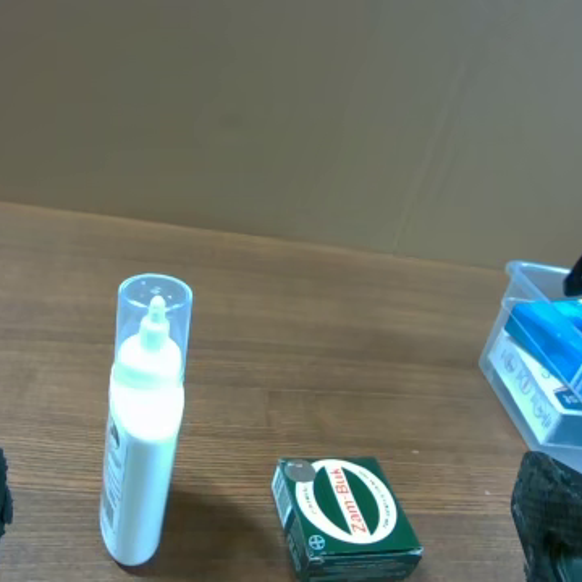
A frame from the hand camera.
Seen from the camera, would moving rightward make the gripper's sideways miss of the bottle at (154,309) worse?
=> yes
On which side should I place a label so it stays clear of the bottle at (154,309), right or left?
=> right
